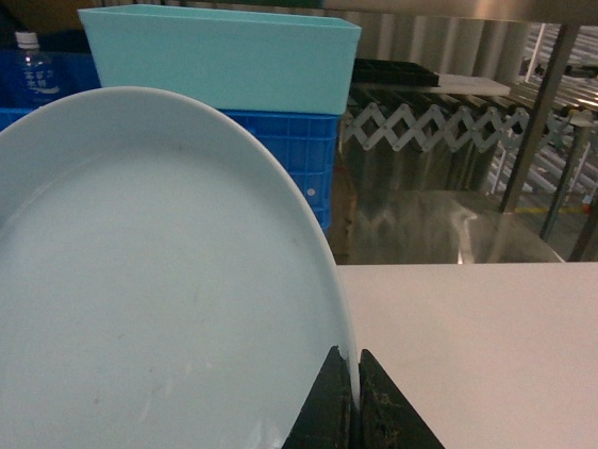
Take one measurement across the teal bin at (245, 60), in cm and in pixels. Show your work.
Actual size: about 30.4 cm
Endpoints: (92, 50), (351, 68)
Size in the image = sqrt((351 - 92)^2 + (68 - 50)^2) = 260 px
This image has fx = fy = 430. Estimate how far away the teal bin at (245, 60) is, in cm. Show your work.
Distance from the camera = focal length * actual size / size in the image = 430 * 30.4 / 260 = 50.3 cm
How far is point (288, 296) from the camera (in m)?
0.115
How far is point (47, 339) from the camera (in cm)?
14.3
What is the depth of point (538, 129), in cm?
132.4
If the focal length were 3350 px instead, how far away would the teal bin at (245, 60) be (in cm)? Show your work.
Distance from the camera = focal length * actual size / size in the image = 3350 * 30.4 / 260 = 391.7 cm
